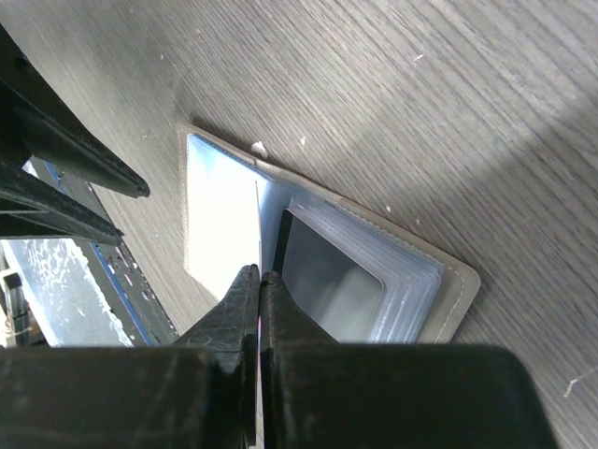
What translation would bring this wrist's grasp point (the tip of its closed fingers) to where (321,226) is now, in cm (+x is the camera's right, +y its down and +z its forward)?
(2.3, -1.9, 1.5)

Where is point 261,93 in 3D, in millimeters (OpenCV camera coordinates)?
(-16, -56, 173)

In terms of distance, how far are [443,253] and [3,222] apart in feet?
0.692

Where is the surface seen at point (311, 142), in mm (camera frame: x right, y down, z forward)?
(5, -33, 163)

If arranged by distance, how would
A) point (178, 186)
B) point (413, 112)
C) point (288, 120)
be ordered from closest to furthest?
point (413, 112)
point (288, 120)
point (178, 186)

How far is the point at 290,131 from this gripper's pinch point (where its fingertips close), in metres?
0.063

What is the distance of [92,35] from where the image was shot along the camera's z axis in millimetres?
254

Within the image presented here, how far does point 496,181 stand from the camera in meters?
0.122

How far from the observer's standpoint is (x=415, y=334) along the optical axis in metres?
0.152

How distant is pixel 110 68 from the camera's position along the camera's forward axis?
25.3 centimetres

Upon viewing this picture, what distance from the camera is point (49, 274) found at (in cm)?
54.8

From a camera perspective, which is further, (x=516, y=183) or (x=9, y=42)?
(x=9, y=42)

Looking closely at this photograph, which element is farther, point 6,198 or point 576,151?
point 6,198

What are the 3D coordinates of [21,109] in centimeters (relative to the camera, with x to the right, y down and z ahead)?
(-12.9, -5.3, 17.8)

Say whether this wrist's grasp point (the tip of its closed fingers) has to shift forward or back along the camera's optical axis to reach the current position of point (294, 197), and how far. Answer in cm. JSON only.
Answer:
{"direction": "forward", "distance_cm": 2.5}

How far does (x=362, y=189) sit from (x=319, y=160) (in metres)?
0.022

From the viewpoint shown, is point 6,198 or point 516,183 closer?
point 516,183

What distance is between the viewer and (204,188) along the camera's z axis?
21.0cm

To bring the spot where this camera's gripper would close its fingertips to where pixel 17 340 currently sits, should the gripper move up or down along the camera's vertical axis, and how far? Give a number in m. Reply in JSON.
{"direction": "down", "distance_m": 0.259}

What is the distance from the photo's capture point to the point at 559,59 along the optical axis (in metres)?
0.103

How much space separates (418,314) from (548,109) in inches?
2.98

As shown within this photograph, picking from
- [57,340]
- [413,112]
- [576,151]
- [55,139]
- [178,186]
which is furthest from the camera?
[57,340]

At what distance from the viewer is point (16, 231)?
19.9 centimetres

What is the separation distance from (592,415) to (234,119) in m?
0.171

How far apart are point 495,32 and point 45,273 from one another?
0.626 m

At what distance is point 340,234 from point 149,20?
0.155 m

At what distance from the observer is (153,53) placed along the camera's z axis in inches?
8.50
